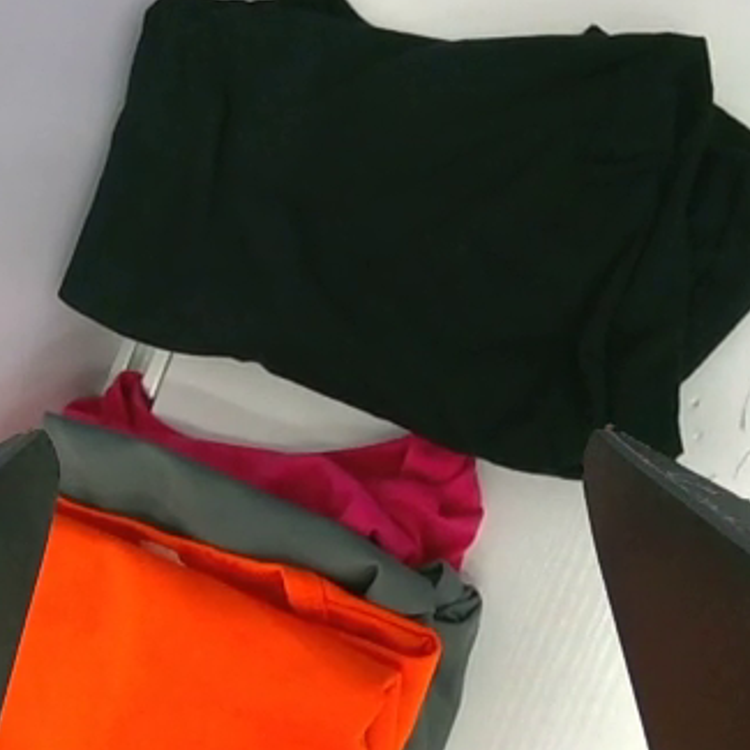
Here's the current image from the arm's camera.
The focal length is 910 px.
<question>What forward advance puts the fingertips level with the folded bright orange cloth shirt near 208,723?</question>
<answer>Still 0.029 metres.</answer>
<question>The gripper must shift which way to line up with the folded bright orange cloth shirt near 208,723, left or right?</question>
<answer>Pretty sure it's left.</answer>
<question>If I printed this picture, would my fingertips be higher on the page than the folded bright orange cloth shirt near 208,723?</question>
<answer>Yes.</answer>
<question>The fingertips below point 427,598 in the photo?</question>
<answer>No.</answer>
